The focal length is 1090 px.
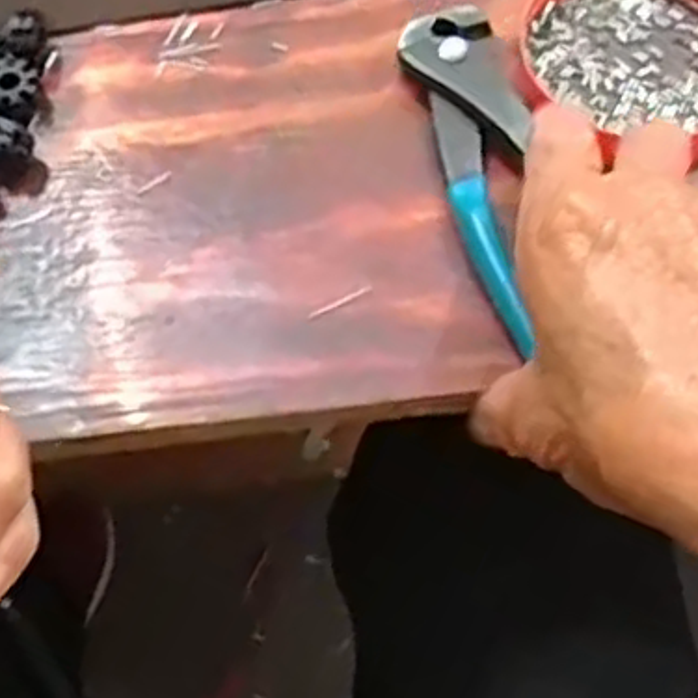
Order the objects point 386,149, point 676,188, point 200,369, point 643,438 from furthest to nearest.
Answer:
point 386,149 > point 200,369 > point 676,188 > point 643,438

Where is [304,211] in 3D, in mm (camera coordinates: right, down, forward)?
(-15, -45, 363)

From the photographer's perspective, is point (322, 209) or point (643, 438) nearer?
point (643, 438)

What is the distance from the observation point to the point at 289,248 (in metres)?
0.356

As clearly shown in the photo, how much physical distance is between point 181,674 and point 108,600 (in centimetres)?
10.3

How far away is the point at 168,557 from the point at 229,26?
2.563 ft

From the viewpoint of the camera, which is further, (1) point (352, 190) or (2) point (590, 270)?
(1) point (352, 190)

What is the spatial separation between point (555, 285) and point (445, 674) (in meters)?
0.234

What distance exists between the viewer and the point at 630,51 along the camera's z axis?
381 mm

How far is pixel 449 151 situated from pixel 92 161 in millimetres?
120

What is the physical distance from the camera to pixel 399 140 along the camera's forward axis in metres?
0.374

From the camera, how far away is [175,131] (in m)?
0.380

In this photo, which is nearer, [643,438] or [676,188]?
[643,438]

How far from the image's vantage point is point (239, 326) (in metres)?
0.344

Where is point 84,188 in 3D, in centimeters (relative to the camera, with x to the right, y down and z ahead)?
(-8.7, -5.3, 36.9)

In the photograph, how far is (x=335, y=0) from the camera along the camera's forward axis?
1.317 ft

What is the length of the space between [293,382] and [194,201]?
2.92 inches

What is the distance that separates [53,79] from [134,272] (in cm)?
8.5

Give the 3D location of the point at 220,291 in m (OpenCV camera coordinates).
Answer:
(-0.041, -0.018, 0.350)

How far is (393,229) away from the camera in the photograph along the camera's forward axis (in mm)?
357

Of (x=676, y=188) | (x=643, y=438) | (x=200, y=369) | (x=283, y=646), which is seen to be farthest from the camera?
(x=283, y=646)

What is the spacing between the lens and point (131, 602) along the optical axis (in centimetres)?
109.2

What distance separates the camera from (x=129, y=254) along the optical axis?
35.6cm
